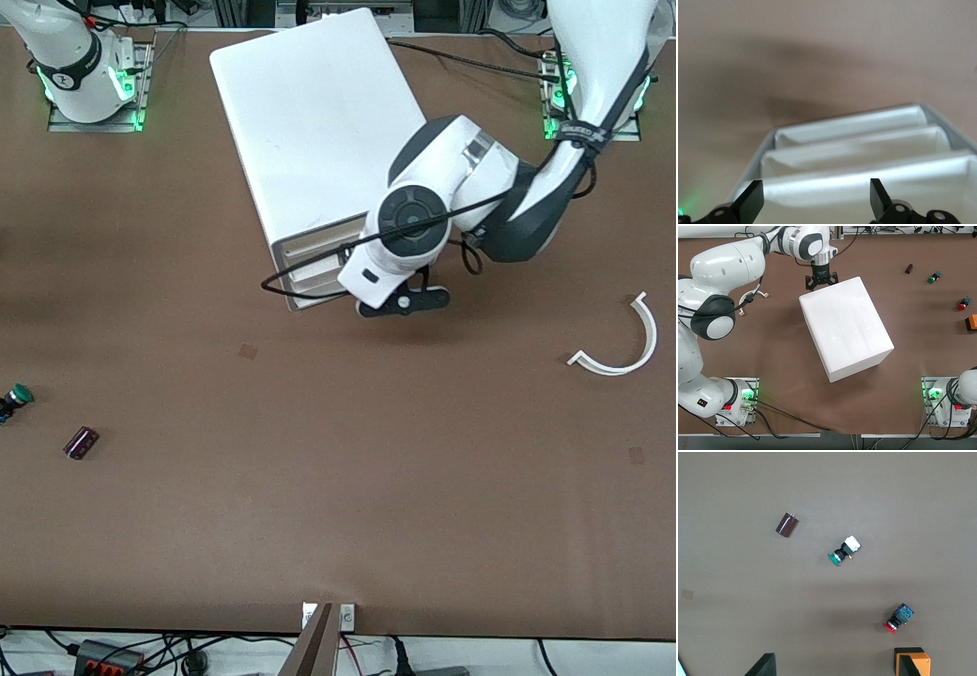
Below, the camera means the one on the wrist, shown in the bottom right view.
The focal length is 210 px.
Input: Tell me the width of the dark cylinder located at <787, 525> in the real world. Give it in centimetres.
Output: 3.4cm
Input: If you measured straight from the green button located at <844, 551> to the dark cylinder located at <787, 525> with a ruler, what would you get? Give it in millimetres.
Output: 148mm
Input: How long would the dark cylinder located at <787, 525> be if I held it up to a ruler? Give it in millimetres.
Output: 54mm
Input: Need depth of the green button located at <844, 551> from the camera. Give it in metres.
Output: 0.505m
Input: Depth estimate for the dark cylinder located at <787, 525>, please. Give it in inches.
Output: 19.4in
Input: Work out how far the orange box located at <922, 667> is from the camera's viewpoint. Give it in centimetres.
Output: 51.2cm
